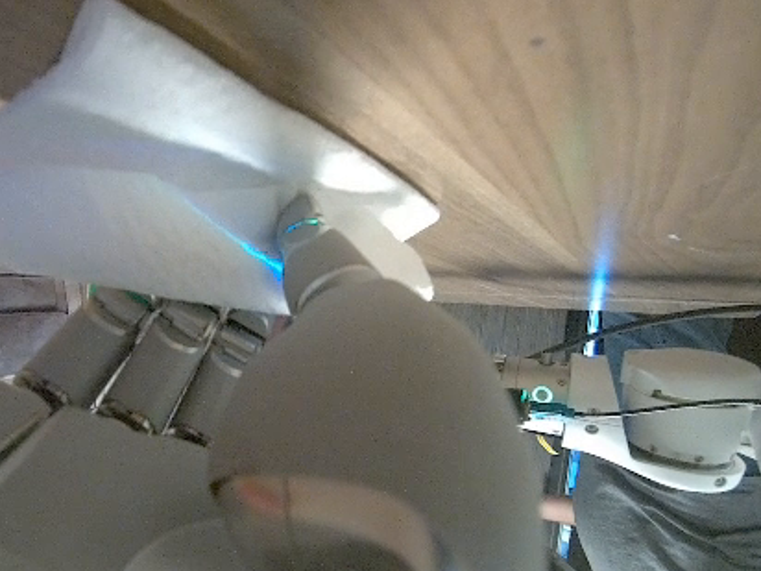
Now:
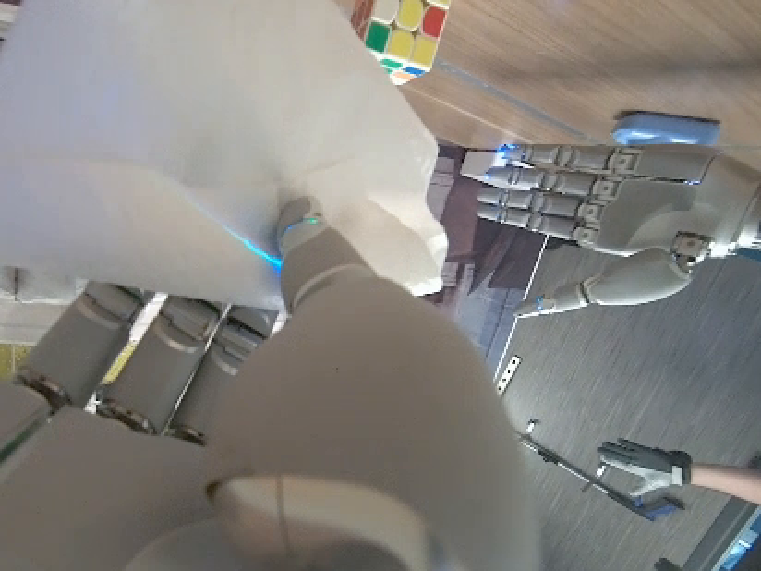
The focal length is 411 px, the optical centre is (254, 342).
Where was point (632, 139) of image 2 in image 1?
hidden
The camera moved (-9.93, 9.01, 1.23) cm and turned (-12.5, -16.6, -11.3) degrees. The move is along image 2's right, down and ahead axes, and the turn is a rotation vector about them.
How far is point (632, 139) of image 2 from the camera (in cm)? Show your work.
Same point in image 1: hidden, so can't triangulate
Estimated depth ≈ 44.9 cm
